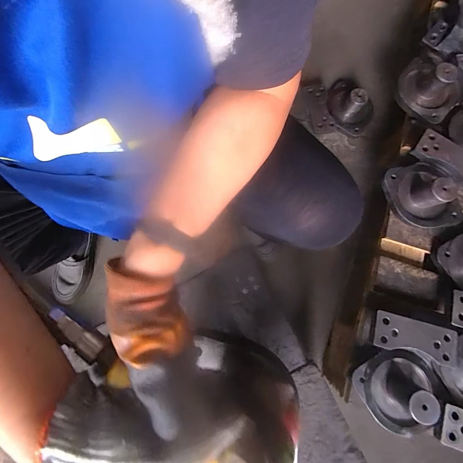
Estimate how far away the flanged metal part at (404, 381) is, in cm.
48.9
